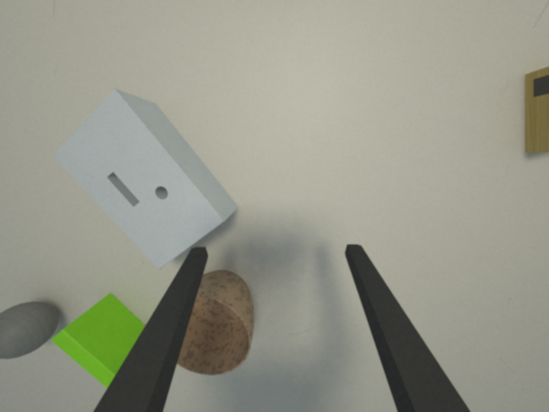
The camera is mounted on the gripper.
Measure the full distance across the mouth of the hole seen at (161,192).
8mm

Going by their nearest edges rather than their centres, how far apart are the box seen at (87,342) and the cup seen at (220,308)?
53mm

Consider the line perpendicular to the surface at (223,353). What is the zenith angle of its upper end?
84°

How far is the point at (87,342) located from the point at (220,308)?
98mm

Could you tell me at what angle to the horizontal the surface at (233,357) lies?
87°

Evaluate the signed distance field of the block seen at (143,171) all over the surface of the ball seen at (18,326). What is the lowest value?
136mm

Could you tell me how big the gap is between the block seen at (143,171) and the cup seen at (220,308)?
20mm

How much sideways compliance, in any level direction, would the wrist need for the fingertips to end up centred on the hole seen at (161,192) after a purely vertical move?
74mm

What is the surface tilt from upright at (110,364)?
1°

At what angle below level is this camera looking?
75°

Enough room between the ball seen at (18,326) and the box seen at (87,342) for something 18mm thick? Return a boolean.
true

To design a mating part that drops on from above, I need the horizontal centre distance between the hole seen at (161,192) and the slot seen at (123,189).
24mm

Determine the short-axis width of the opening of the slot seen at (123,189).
6mm

